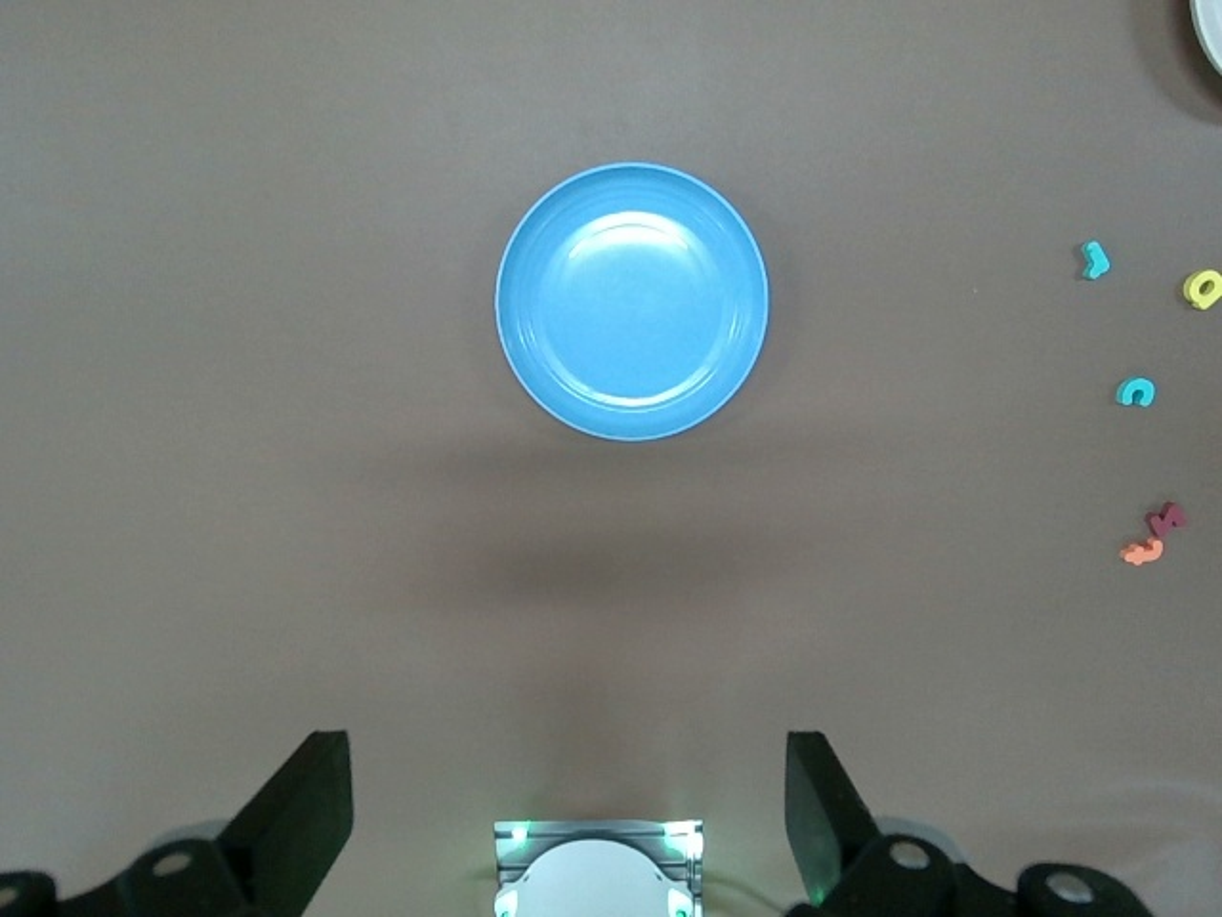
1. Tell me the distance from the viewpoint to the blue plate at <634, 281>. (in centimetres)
54.6 centimetres
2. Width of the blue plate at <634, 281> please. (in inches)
7.7 inches
